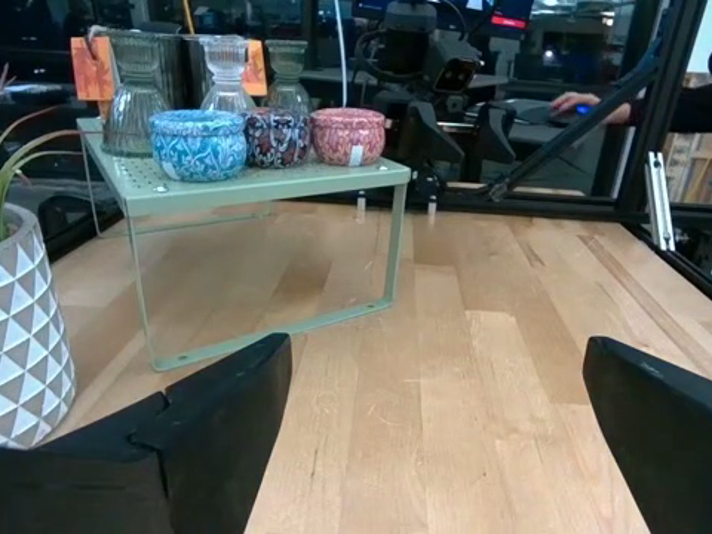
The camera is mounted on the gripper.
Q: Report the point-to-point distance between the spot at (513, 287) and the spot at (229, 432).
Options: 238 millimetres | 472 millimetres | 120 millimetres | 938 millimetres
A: 472 millimetres
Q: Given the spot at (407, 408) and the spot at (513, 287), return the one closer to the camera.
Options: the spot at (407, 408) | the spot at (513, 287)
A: the spot at (407, 408)
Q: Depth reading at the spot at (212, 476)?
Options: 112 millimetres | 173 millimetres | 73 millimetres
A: 73 millimetres
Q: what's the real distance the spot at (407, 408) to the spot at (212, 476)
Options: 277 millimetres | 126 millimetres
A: 277 millimetres
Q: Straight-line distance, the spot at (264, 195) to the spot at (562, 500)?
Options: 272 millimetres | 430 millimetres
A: 272 millimetres
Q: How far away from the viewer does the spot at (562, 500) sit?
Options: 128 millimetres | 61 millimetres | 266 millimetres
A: 266 millimetres
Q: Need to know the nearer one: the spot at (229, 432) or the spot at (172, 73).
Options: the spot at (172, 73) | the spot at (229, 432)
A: the spot at (229, 432)
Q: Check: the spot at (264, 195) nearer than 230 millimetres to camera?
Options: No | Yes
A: No
